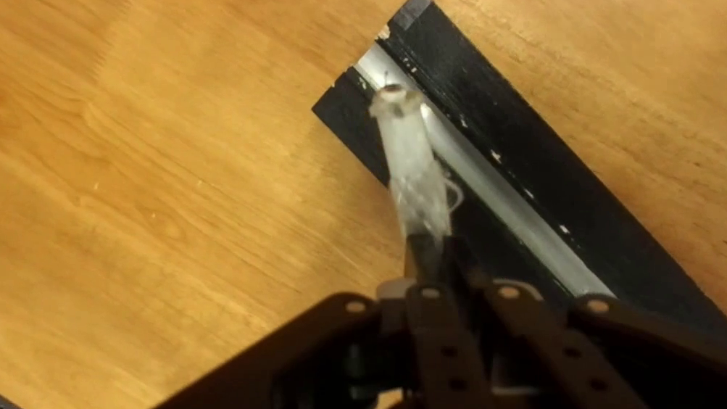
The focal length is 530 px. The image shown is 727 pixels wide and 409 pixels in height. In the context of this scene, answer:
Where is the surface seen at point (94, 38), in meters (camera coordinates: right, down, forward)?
(-0.152, -0.094, 0.298)

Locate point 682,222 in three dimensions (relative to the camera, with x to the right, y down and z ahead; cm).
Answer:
(16.5, 1.0, 28.2)

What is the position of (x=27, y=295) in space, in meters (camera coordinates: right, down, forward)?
(-0.217, 0.059, 0.336)

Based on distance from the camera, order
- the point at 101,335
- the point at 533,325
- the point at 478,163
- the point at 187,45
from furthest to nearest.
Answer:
the point at 101,335 > the point at 187,45 > the point at 478,163 > the point at 533,325

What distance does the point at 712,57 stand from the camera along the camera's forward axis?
0.27 m

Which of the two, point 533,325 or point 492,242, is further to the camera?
point 492,242

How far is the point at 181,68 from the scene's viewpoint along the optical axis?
0.970 ft

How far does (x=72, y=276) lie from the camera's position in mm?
329

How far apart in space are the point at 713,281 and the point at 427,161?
0.690ft

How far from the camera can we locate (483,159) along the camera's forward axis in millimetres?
232

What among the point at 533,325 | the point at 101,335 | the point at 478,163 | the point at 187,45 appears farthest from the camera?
the point at 101,335

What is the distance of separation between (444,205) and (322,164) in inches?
5.50

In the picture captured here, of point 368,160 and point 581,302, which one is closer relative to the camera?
point 581,302

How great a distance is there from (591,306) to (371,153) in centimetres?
13.3

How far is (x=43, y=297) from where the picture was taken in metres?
0.34

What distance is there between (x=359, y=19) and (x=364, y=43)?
1.2 centimetres

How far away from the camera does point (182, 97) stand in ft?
0.98

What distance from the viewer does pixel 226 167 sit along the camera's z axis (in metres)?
0.30

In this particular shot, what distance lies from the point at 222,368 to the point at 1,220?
1.005 ft

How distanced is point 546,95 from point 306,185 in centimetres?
13.6

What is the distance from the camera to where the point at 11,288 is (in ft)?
1.10

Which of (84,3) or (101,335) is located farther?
(101,335)

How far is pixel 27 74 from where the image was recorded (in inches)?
12.06
